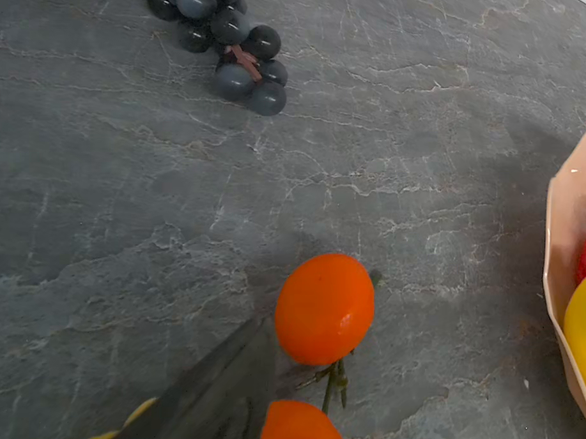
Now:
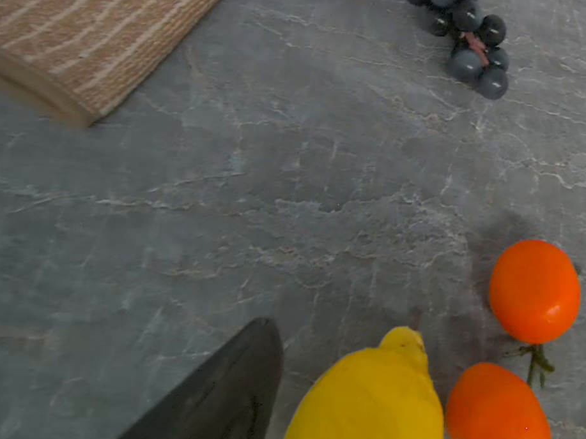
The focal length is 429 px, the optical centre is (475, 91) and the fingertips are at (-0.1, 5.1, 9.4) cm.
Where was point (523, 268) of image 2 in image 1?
[311, 287]
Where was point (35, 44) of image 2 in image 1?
out of view
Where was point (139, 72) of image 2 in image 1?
out of view
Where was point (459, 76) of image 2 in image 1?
[226, 95]
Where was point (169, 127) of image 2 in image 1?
out of view
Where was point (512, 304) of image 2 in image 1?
[299, 328]
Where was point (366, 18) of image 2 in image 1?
[92, 38]
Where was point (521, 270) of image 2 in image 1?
[308, 290]
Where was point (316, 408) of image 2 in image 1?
out of view
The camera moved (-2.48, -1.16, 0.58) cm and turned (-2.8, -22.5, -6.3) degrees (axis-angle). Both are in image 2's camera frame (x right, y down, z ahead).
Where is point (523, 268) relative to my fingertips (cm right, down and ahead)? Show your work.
Same point in image 1: (311, 287)
Lens distortion: small
Without the rotation = (311, 287) rotated by (2.8, 22.5, 6.3) degrees = (471, 240)
Shift in x = 471 - 523 = -52 px
Pixels from centre = 471 - 475 = -4 px
Depth = (focal length * move right - pixels from centre * move ahead) / shift = (429 * (-2.48) - (-4) * 0.58) / (-52) = (-1063.92 - (-2.32)) / (-52) = -1061.6 / (-52) = 20.4 cm
Right of the camera ~ 2.3 cm
Down from the camera ~ 7.9 cm
Offset = (right, down, depth) - fingertips = (2.3, 7.9, 20.4) - (-0.1, 5.1, 9.4) = (2.4, 2.8, 11.0) cm
Between the fingers? no
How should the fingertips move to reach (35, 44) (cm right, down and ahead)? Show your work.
Same point in image 1: out of view, so can't triangulate
Estimated depth ~ 19.0 cm
Right of the camera = (x - centre x) * depth / focal length = (35 - 475) * 19.0 / 429 = -19.5 cm
Down from the camera = (y - centre y) * depth / focal length = (44 - 91) * 19.0 / 429 = -2.1 cm
Offset = (right, down, depth) - fingertips = (-19.5, -2.1, 19.0) - (-0.1, 5.1, 9.4) = (-19.4, -7.2, 9.6) cm
Between the fingers? no
